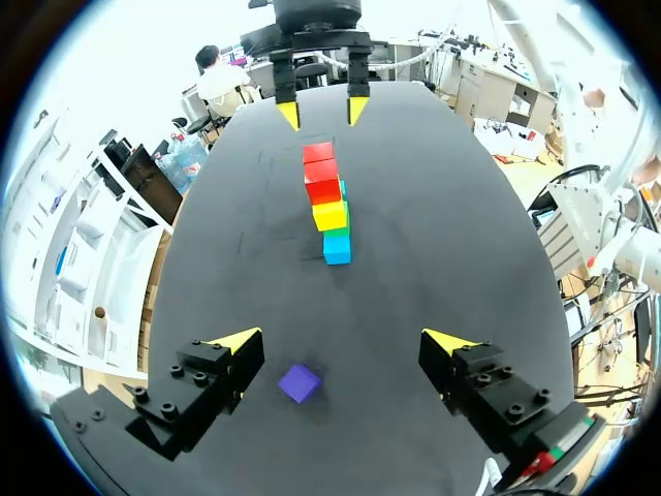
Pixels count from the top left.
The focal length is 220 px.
Comparing the purple cube seen at (301, 383) with the surface at (337, 137), the nearer to the camera is the purple cube seen at (301, 383).
Comparing the surface at (411, 128) with the surface at (238, 227), the nearer to the camera is the surface at (238, 227).
Comparing the surface at (459, 394) with the surface at (260, 216), the nearer to the camera is the surface at (459, 394).
